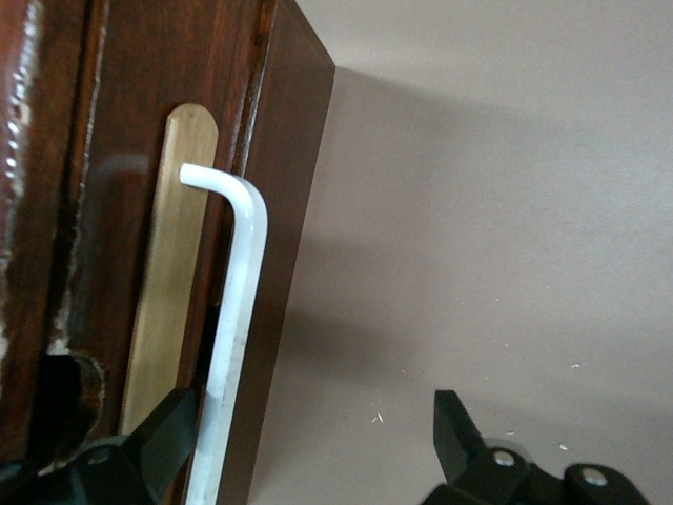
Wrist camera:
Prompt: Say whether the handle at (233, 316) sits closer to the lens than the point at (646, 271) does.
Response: Yes

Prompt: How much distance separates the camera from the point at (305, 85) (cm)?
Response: 23.1 centimeters or so.

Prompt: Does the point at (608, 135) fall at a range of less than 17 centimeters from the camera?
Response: No

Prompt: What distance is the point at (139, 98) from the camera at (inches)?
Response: I'd say 4.6 inches.

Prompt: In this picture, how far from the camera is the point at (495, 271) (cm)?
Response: I'd estimate 26.6 centimeters.

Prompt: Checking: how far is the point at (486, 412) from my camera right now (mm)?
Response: Its depth is about 272 millimeters.

